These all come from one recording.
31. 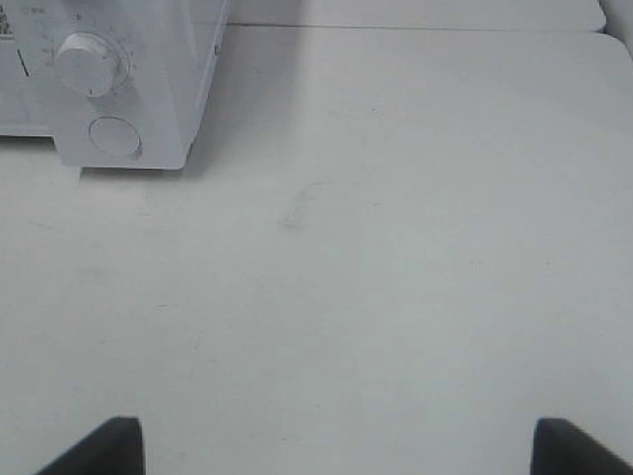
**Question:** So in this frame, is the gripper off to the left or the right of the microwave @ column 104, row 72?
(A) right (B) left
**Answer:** A

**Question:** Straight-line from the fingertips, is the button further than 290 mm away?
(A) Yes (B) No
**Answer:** A

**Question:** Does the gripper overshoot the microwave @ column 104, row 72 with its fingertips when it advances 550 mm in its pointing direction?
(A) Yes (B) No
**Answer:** A

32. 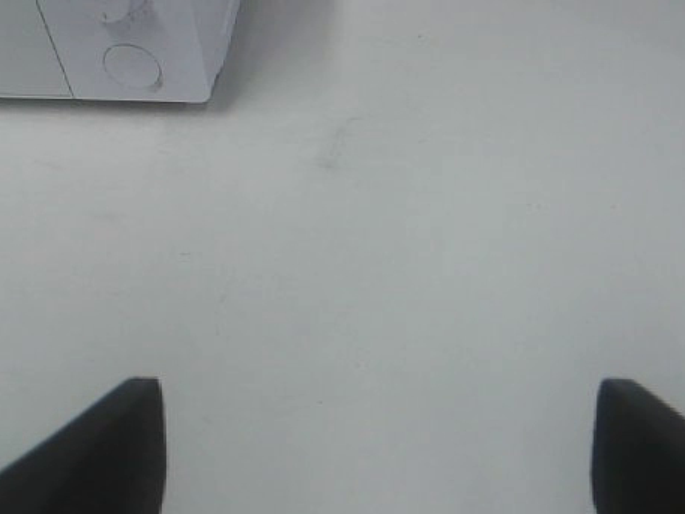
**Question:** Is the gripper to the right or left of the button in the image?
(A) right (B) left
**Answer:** A

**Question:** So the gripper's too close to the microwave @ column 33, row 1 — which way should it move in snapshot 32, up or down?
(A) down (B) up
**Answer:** A

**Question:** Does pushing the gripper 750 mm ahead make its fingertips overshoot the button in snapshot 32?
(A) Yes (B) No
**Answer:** A

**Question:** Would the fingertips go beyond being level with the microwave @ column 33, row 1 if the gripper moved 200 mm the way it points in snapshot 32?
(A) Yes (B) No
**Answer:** B

